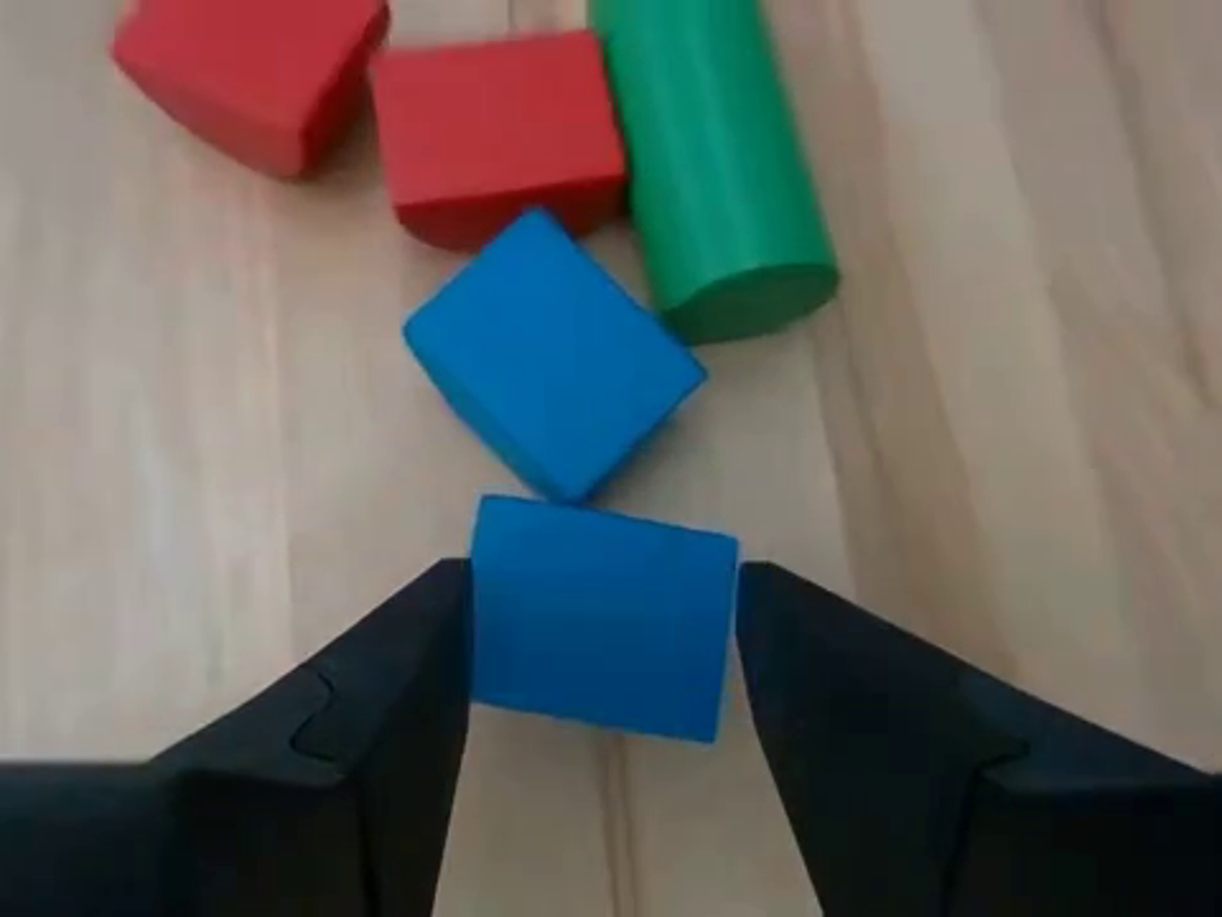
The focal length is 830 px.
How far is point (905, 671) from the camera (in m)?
0.073
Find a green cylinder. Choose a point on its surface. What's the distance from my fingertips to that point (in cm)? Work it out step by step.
Where the fingertips would meet: pixel (605, 610), depth ≈ 11.0 cm
Green cylinder: pixel (719, 156), depth ≈ 12.3 cm
Forward = object depth − fingertip depth = 12.3 − 11.0 = 1.3 cm
Right of the fingertips ≈ 1.8 cm
Down from the fingertips ≈ -6.5 cm
Total distance = √(forward² + right² + down²) = √(1.3² + 1.8² + (-6.5)²) = 6.9 cm
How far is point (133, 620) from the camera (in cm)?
13.1
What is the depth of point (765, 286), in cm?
12.6
